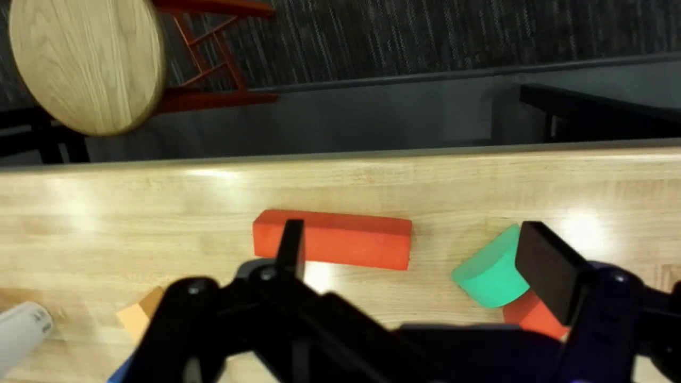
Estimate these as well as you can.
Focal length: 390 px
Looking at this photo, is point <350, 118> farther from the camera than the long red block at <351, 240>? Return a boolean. true
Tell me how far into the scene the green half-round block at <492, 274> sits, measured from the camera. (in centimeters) 34.1 cm
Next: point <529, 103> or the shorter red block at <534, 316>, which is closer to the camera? the shorter red block at <534, 316>
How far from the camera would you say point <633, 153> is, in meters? 0.326 m
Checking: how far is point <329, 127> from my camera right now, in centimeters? 143.9 cm
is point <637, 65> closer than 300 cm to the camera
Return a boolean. true
